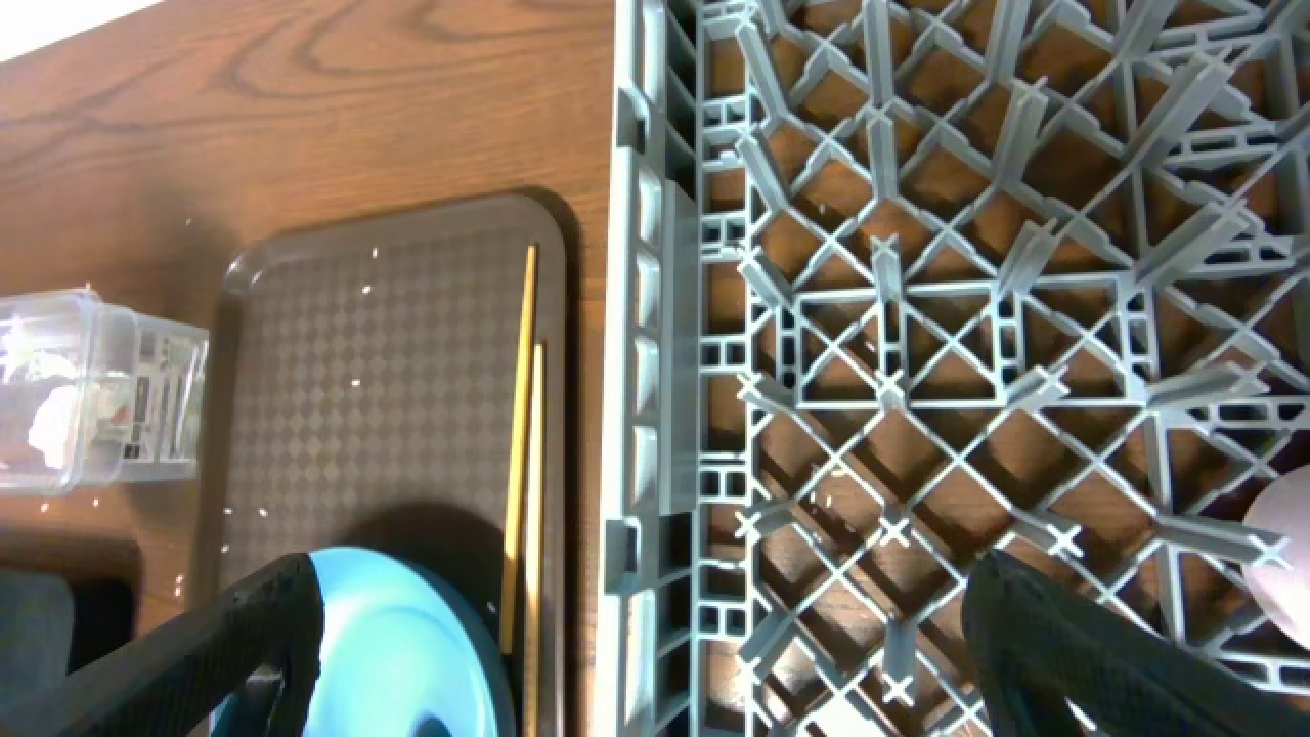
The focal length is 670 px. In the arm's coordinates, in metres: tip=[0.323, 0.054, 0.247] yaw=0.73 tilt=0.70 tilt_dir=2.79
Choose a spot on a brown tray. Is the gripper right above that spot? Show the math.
Brown tray: at (365, 334)
Where the gripper would land: (838, 521)
Error right in the image ~ -0.306 m
Error up in the image ~ 0.115 m
Image right, in the arm's axes = (cos(yaw), sin(yaw)) = (cos(0.73), sin(0.73)) = (0.745, 0.667)
Image up, in the arm's axes = (-sin(yaw), cos(yaw)) = (-0.667, 0.745)
Move = error right * image right + error up * image up = -0.306 * (0.745, 0.667) + 0.115 * (-0.667, 0.745) = (-0.305, -0.118) m
Target = tip + move = (0.323, 0.054) + (-0.305, -0.118) = (0.018, -0.064) m
Length of the move = sqrt((-0.305)**2 + (-0.118)**2) = 0.327 m
Lined up (within 0.02 m)? 0.327 >= 0.02, so no
